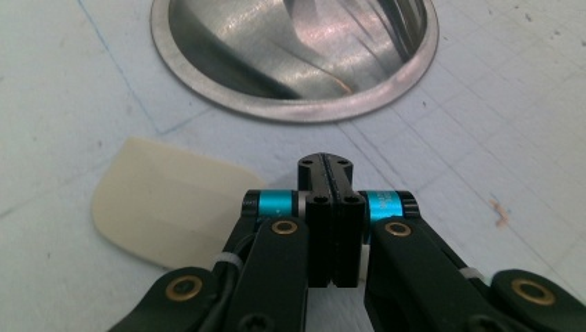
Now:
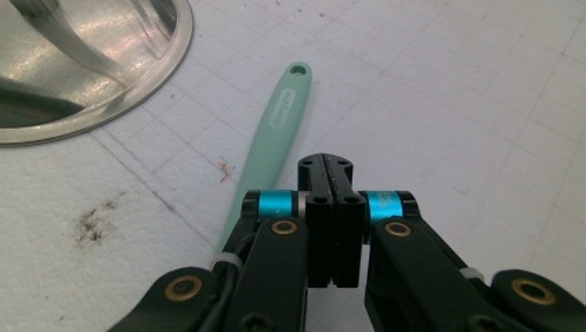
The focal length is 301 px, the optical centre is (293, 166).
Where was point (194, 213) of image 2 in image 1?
[470, 257]
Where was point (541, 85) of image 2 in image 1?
out of view
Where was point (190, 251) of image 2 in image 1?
hidden
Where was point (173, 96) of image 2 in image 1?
[425, 104]
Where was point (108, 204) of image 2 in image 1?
hidden
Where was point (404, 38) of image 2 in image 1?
out of view
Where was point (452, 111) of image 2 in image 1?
out of view
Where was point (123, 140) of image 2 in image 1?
[376, 143]
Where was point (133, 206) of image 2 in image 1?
hidden
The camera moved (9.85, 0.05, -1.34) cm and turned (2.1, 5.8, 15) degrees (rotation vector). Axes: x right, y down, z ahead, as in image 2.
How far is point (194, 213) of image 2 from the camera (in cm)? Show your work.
Same point in image 1: (470, 257)
Lens distortion: small
Corrected for the turn = (470, 257) rotated by (-2.1, -5.8, -15) degrees = (450, 221)
Disparity in x = 450 - 194 = 256 px
Pixels from centre = 450 - 293 = 157 px
Depth = (focal length * move right - pixels from centre * move ahead) / disparity = (301 * 9.85 - 157 * (-1.34)) / 256 = (2964.85 - (-210.38)) / 256 = 3175.23 / 256 = 12.4 cm
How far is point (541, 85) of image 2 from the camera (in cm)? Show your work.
Same point in image 1: out of view, so can't triangulate
Estimated depth: about 16.0 cm
